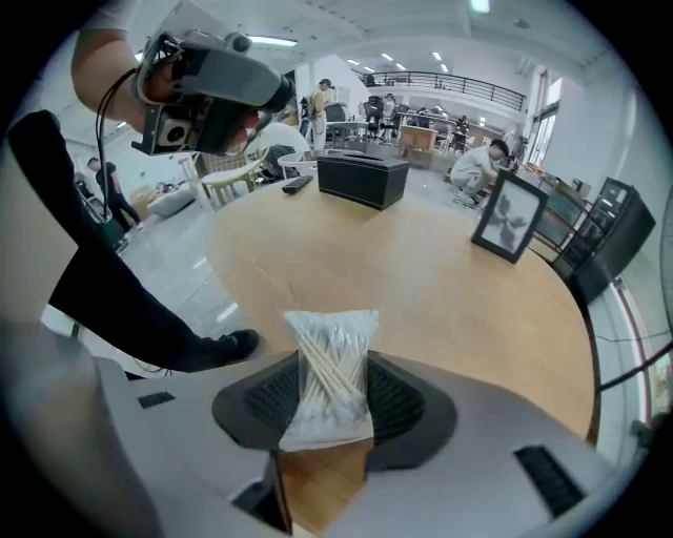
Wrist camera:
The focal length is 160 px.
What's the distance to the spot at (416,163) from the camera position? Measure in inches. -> 104.2 inches
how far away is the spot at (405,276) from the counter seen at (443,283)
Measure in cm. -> 6.1 centimeters
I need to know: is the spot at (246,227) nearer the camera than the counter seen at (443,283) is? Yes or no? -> No
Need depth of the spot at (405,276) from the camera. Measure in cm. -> 22.2 centimeters
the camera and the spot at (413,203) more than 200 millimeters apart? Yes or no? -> Yes
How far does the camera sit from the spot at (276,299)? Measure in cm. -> 20.0 centimeters
